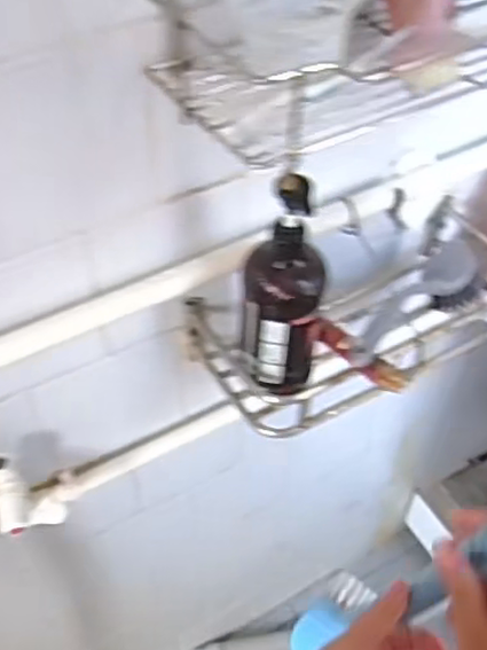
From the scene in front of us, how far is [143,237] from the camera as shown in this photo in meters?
0.630

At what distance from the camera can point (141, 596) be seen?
3.672 feet

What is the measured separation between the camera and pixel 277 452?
1033 mm

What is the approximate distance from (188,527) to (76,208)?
23.69 inches

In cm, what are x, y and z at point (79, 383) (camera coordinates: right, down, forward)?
(-15.8, 5.8, 71.8)

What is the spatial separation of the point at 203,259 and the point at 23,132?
193mm

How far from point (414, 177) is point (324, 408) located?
0.881 feet

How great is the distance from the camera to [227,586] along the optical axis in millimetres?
1268

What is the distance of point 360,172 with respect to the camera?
2.372 ft

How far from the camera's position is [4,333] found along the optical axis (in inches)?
24.49

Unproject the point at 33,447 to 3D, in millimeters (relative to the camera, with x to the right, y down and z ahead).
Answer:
(-206, 122, 732)

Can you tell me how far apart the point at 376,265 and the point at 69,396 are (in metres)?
0.368

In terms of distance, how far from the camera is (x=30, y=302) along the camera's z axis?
24.37 inches

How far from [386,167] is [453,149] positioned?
8.2 cm

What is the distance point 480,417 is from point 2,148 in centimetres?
114.8

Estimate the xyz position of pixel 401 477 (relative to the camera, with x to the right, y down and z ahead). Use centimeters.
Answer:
(29.1, 28.4, 137.9)

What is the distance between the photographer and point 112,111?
54.1cm

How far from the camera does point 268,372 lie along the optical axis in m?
0.668
